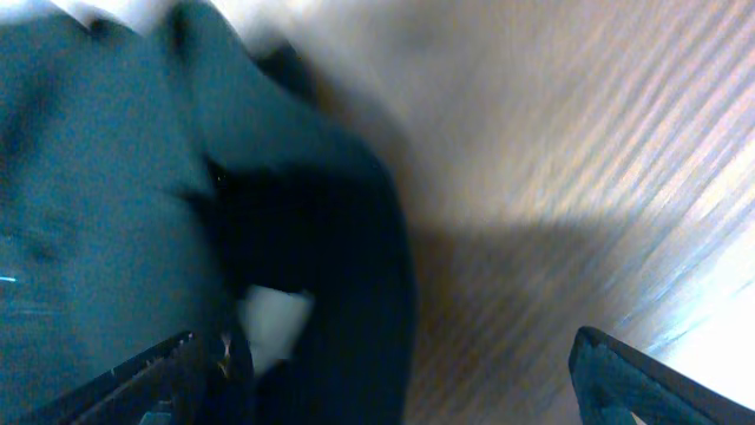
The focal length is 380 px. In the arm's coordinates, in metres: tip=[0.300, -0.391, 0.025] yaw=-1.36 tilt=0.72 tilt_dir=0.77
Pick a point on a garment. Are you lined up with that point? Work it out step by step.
Garment: at (124, 102)
Spot straight below the gripper: (404, 336)
Offset right in the image ≈ -0.081 m
Offset up in the image ≈ 0.071 m
Image right, in the arm's axes = (cos(yaw), sin(yaw)) = (cos(-1.36), sin(-1.36)) = (0.209, -0.978)
Image up, in the arm's axes = (-sin(yaw), cos(yaw)) = (0.978, 0.209)
Move = offset right × image right + offset up × image up = -0.081 × (0.209, -0.978) + 0.071 × (0.978, 0.209) = (0.053, 0.094) m
New position = tip + move = (0.300, -0.391) + (0.053, 0.094) = (0.353, -0.297) m
Length of the move = √(0.053² + 0.094²) = 0.108 m
Lined up (within 0.02 m)? 0.108 ≥ 0.02, so no
